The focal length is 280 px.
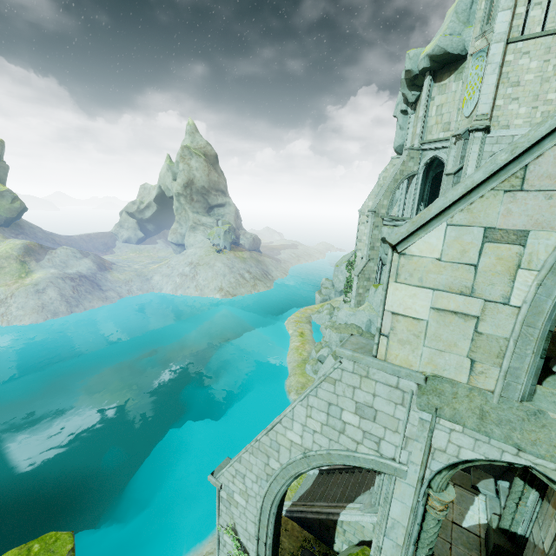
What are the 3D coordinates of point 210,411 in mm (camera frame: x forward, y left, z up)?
(26000, 6297, -12472)

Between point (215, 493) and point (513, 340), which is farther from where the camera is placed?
point (215, 493)

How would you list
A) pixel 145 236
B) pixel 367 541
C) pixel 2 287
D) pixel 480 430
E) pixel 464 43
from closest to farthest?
1. pixel 480 430
2. pixel 367 541
3. pixel 464 43
4. pixel 2 287
5. pixel 145 236

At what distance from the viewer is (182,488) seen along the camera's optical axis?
16328 mm

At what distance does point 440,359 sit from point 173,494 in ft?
60.1

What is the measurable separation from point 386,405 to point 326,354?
21452 millimetres

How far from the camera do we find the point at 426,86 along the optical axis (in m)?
25.4

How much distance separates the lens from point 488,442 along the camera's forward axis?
454cm

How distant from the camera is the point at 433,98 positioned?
83.2ft

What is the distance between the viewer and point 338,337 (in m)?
25.0

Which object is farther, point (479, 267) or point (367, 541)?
point (367, 541)

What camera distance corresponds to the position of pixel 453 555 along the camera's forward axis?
882 cm

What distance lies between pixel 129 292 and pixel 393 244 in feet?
162

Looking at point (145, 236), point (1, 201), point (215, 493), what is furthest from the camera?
point (145, 236)

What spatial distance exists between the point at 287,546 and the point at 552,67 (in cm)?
2918

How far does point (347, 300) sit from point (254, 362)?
15.0 metres

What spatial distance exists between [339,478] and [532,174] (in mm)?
15019

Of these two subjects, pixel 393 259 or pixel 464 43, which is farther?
pixel 464 43

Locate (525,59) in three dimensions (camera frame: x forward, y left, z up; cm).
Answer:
(1716, -1525, 1348)

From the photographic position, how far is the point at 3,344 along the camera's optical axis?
1240 inches

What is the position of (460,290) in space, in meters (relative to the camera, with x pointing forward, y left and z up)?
(4.39, -2.88, -0.20)

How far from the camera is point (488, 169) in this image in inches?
152

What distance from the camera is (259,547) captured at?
8.38m
